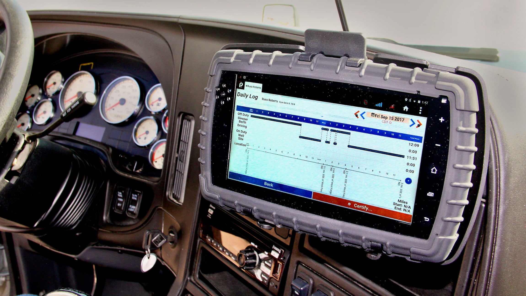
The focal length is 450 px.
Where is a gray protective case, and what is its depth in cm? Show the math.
Location: (371, 79)
Endpoints: (202, 104), (482, 184)
Apparent span = √((482 - 202)² + (184 - 104)²) = 291 px
True span ≈ 23.9 cm
Distance from the camera = focal length × true span / apparent span = 450 × 23.9 / 291 = 37.0 cm
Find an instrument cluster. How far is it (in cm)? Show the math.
Location: (115, 103)
Endpoints: (30, 79), (167, 129)
Apparent span = √((167 - 30)² + (129 - 79)²) = 146 px
True span ≈ 26.9 cm
Distance from the camera = focal length × true span / apparent span = 450 × 26.9 / 146 = 82.9 cm
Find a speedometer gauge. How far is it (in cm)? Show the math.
Location: (120, 100)
Endpoints: (108, 122), (132, 78)
Apparent span = √((132 - 108)² + (122 - 78)²) = 50 px
True span ≈ 9.0 cm
Distance from the camera = focal length × true span / apparent span = 450 × 9.0 / 50 = 81.0 cm
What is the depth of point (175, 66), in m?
0.622
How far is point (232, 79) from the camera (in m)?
0.430
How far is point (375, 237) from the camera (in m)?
0.374
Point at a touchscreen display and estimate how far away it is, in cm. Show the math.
Location: (328, 145)
Endpoints: (232, 125), (432, 172)
Apparent span = √((432 - 232)² + (172 - 125)²) = 205 px
True span ≈ 17.7 cm
Distance from the camera = focal length × true span / apparent span = 450 × 17.7 / 205 = 38.9 cm
